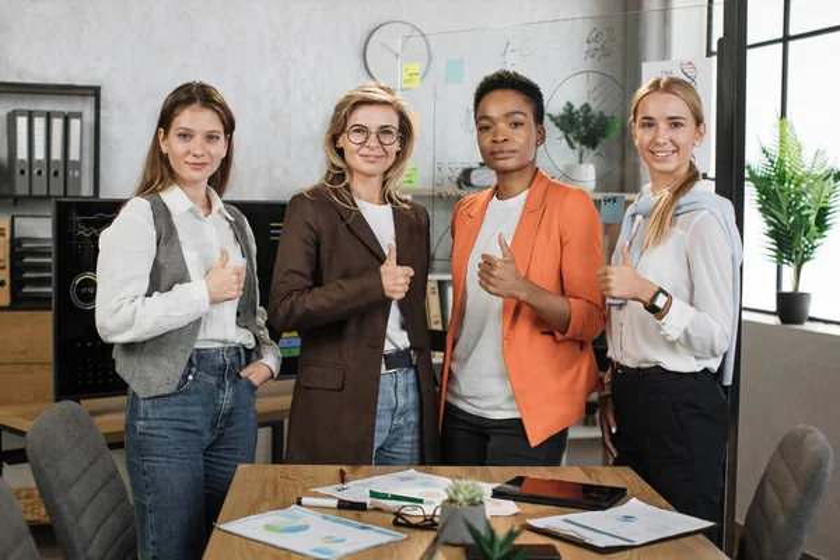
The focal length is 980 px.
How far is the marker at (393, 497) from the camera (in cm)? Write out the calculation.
Edges: (368, 494), (424, 502)
Physical size across the view ≈ 10.4 cm
Apparent size = √((424 − 368)² + (502 − 494)²) = 57 px
Depth = focal length × physical size ÷ apparent size = 980 × 10.4 ÷ 57 = 178.8 cm
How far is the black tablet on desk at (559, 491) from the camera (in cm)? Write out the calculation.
Edges: (496, 486), (621, 500)
Physical size across the view ≈ 24.2 cm
Apparent size = √((621 − 496)² + (500 − 486)²) = 126 px
Depth = focal length × physical size ÷ apparent size = 980 × 24.2 ÷ 126 = 188.2 cm
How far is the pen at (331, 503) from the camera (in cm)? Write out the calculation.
Edges: (296, 500), (368, 506)
Physical size across the view ≈ 13.4 cm
Apparent size = √((368 − 296)² + (506 − 500)²) = 72 px
Depth = focal length × physical size ÷ apparent size = 980 × 13.4 ÷ 72 = 182.4 cm
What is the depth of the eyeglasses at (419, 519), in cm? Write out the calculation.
Edges: (393, 517), (438, 518)
Physical size across the view ≈ 8.1 cm
Apparent size = √((438 − 393)² + (518 − 517)²) = 45 px
Depth = focal length × physical size ÷ apparent size = 980 × 8.1 ÷ 45 = 176.4 cm
